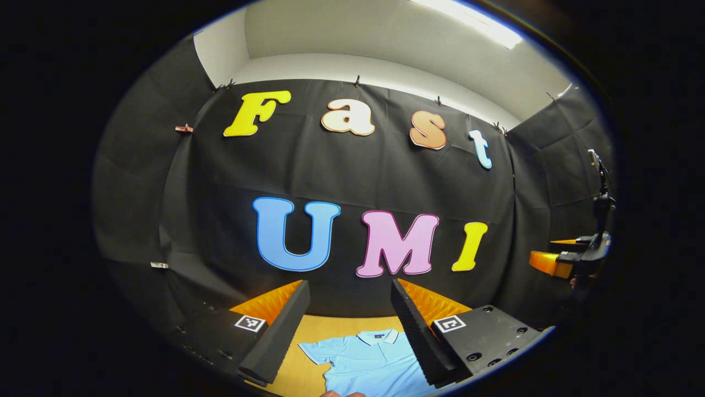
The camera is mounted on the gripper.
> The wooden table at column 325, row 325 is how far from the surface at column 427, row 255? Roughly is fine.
0.58 metres
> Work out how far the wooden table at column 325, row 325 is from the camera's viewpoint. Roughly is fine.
0.59 metres
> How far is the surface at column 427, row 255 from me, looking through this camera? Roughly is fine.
0.69 metres
